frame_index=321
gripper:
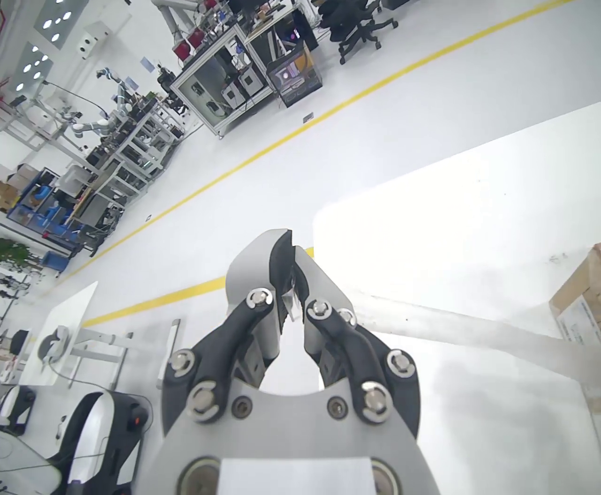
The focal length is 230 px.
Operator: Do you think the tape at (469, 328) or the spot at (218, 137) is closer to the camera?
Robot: The tape at (469, 328)
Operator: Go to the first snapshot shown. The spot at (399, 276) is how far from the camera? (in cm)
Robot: 42.2 centimeters
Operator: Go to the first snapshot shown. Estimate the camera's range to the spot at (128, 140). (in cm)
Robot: 382.4 centimeters
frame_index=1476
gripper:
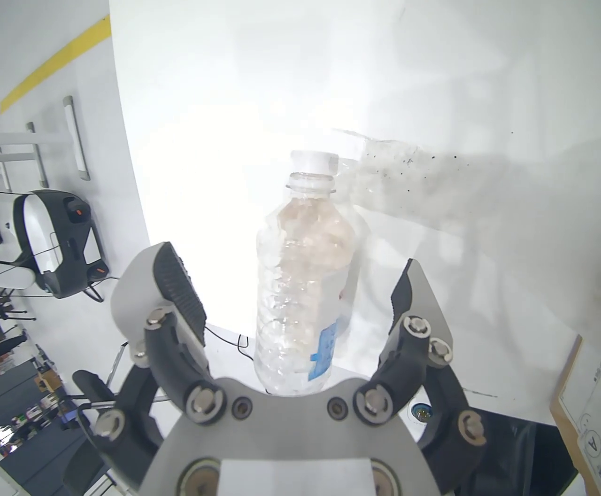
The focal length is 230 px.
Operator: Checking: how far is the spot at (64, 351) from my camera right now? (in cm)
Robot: 263.2 centimeters
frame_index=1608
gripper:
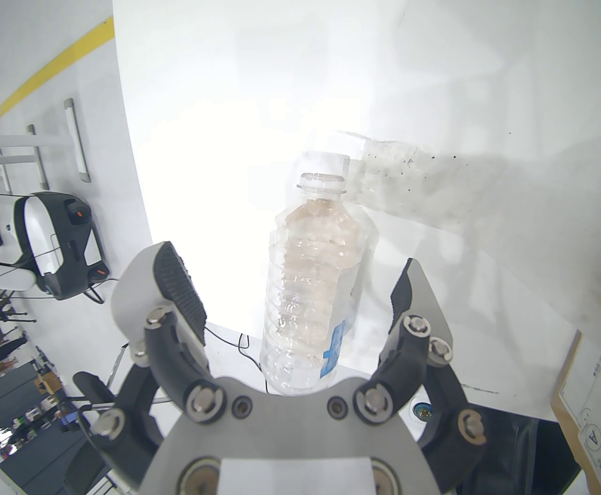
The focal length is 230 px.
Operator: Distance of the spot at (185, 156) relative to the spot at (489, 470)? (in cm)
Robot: 93.5 centimeters
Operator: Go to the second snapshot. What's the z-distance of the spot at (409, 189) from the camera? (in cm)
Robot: 14.7 centimeters
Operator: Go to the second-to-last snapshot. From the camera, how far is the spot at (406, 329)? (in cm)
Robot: 8.2 centimeters
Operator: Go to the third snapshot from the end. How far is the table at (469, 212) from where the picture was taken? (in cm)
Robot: 40.7 centimeters
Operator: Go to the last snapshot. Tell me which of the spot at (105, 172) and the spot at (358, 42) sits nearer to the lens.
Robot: The spot at (358, 42)
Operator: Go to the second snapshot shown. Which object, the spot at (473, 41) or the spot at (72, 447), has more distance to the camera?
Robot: The spot at (72, 447)
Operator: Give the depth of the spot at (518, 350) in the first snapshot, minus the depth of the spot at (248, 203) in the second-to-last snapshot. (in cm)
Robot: 8.2 centimeters
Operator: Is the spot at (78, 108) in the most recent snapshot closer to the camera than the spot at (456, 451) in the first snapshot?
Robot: Nope
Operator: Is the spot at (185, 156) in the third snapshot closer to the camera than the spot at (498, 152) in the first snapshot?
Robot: Yep
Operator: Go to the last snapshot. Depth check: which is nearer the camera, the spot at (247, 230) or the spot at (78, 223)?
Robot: The spot at (247, 230)
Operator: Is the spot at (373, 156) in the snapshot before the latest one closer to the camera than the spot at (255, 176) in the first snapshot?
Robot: Yep
